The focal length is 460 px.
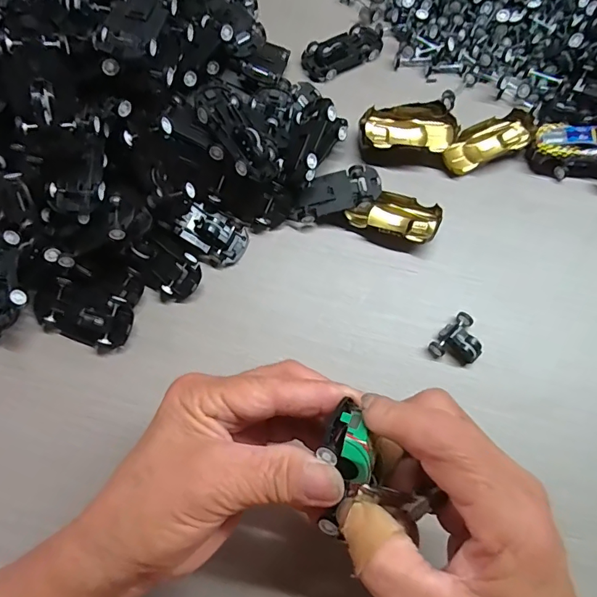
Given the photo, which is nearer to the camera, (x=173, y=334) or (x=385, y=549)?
(x=385, y=549)

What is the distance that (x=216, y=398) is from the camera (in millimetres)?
201

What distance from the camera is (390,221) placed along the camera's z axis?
31.7 centimetres

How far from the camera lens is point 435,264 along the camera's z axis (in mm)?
308

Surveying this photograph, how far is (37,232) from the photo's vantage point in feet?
0.911

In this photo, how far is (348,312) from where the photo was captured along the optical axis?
0.300m

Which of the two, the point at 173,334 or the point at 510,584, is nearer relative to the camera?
the point at 510,584

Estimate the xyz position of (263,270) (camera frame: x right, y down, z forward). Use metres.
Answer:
(-0.023, -0.019, 0.308)

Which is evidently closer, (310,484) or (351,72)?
(310,484)

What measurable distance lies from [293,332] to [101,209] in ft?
0.451

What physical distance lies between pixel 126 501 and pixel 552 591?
0.158 metres

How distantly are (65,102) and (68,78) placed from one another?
0.057 feet

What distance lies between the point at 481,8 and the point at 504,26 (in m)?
0.024

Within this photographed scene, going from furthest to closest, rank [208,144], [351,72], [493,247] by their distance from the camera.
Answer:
[351,72] > [493,247] > [208,144]

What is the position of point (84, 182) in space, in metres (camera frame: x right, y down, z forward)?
(-0.122, -0.066, 0.262)

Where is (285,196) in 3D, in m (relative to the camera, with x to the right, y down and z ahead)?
(-0.008, -0.068, 0.305)

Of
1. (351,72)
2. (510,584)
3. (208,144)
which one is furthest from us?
(351,72)

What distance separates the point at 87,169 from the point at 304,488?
210 millimetres

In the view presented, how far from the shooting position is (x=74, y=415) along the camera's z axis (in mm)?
280

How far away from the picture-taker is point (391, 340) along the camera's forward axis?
0.965 ft

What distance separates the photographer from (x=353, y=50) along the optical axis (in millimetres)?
356

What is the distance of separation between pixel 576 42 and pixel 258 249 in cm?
28.6

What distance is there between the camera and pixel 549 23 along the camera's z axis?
1.154 ft
